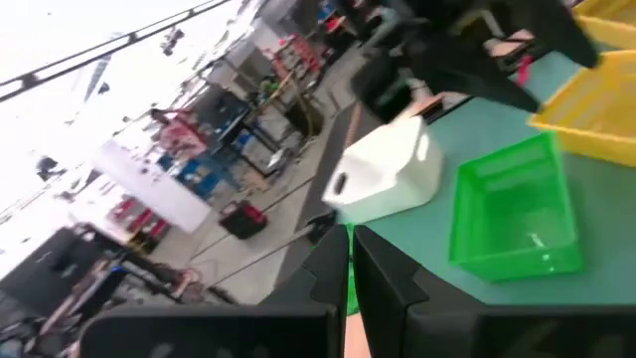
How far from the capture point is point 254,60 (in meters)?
4.454

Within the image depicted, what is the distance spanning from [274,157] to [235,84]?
1.173m

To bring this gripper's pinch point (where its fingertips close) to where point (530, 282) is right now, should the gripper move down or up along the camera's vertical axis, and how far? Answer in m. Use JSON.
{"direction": "down", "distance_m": 0.077}

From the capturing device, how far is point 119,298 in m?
2.916

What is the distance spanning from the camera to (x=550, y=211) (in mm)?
334

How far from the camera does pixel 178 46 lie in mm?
4170

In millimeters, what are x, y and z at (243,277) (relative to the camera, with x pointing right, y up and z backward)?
(-696, -868, -2909)

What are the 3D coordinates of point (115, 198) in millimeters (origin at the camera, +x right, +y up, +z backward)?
(-2649, -211, -4124)

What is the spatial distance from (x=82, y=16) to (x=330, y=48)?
290.7 centimetres

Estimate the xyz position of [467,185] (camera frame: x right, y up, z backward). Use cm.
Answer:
(17.9, -0.4, -39.0)

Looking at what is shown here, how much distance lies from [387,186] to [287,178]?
348.8 cm

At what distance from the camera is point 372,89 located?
23.2 centimetres

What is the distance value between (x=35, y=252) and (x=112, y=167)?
186.8 centimetres

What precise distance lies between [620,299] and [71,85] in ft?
15.609

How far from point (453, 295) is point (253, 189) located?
456.0 cm

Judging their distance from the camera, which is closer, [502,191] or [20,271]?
[502,191]

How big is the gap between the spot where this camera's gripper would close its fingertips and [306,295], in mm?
51

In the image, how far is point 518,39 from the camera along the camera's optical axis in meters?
0.570

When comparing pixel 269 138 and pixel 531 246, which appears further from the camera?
pixel 269 138

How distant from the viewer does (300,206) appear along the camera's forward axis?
3106mm

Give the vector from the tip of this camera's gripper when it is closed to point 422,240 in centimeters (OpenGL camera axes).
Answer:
(13.1, -6.1, -33.4)

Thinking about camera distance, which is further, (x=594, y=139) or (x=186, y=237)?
(x=186, y=237)

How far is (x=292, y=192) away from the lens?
3524mm

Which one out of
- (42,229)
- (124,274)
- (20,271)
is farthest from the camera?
(42,229)

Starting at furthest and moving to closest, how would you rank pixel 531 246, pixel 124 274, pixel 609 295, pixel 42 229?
1. pixel 42 229
2. pixel 124 274
3. pixel 531 246
4. pixel 609 295

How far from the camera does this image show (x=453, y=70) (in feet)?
0.710

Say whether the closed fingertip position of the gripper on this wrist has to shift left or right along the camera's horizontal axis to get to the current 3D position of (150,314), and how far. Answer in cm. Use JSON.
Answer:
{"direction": "left", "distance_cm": 2.8}
